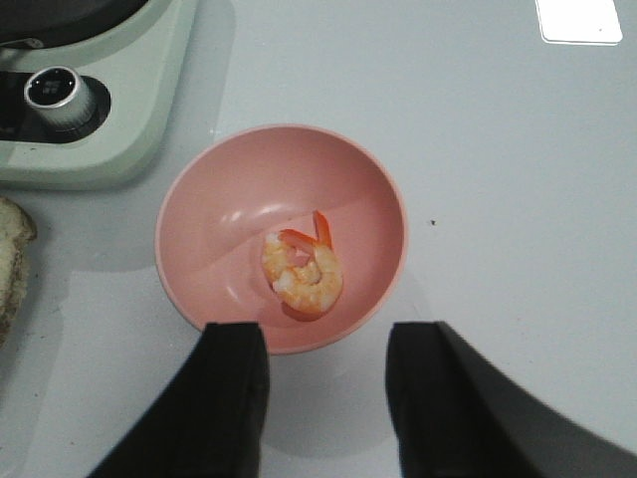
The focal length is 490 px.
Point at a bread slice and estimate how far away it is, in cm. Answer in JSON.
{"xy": [18, 229], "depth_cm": 29.4}
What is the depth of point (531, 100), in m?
0.372
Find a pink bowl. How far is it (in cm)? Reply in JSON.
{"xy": [257, 183], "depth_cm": 31.4}
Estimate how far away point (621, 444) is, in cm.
26.8
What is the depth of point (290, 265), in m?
0.302
